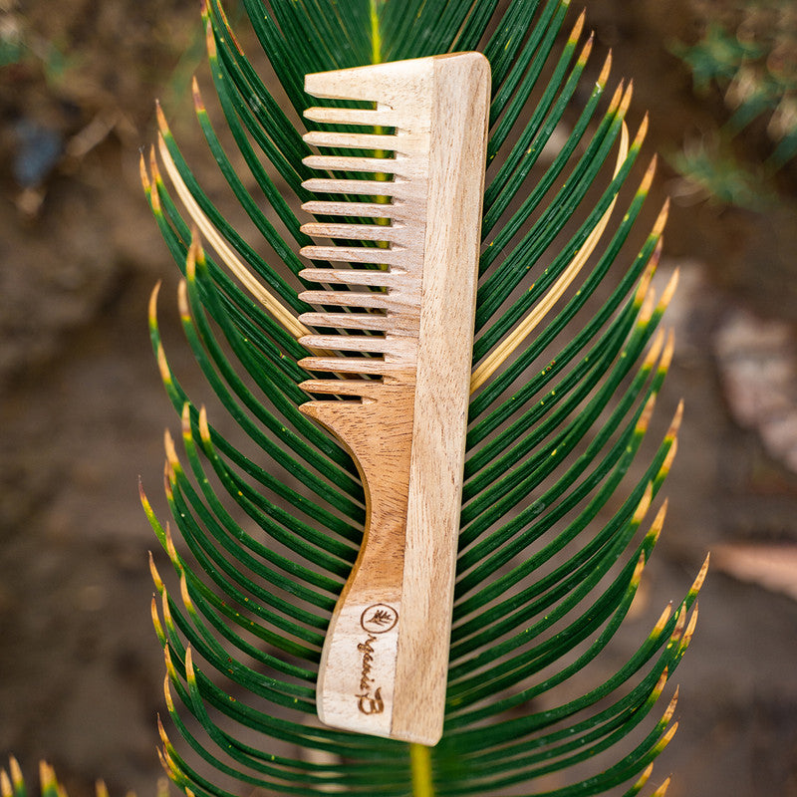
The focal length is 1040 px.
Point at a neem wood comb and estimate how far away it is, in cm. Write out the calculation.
Position in the image: (399, 367)
Endpoints: (390, 735), (404, 63)
Size in the image = sqrt((404 - 390)**2 + (735 - 63)**2) = 672 px
Real size ~ 18.5 cm
Depth = focal length * real size / size in the image = 1040 * 18.5 / 672 = 28.6 cm
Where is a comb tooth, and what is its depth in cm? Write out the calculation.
Position in the image: (352, 277)
Endpoints: (299, 274), (400, 280)
Size in the image = sqrt((400 - 299)**2 + (280 - 274)**2) = 101 px
Real size ~ 2.8 cm
Depth = focal length * real size / size in the image = 1040 * 2.8 / 101 = 28.8 cm
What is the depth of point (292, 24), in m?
0.300
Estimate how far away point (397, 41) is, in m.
0.316
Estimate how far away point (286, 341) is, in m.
0.289
